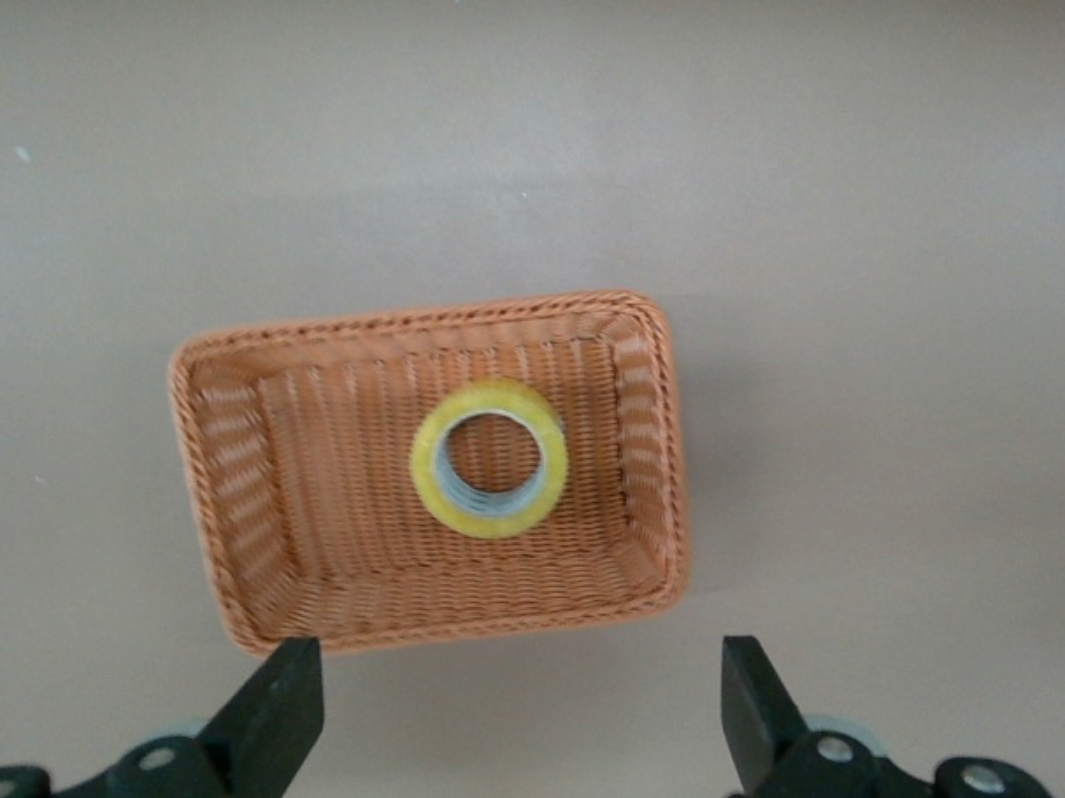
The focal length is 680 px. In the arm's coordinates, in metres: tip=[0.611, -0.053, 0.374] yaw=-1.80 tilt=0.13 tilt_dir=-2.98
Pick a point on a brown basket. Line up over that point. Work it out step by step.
Brown basket: at (299, 414)
Spot straight below the gripper: (530, 376)
Gap right in the picture: about -0.180 m
Gap up in the picture: about -0.025 m
Picture right, in the arm's axes = (cos(yaw), sin(yaw)) = (cos(-1.80), sin(-1.80)) = (-0.227, -0.974)
Picture up, in the arm's axes = (-sin(yaw), cos(yaw)) = (0.974, -0.227)
Move = gap right * picture right + gap up * picture up = -0.180 * (-0.227, -0.974) + (-0.025) * (0.974, -0.227) = (0.017, 0.181) m
New position = tip + move = (0.611, -0.053) + (0.017, 0.181) = (0.628, 0.128) m
Distance to move = sqrt(0.017^2 + 0.181^2) = 0.182 m
Lined up already (within 0.02 m)? 0.182 >= 0.02, so no
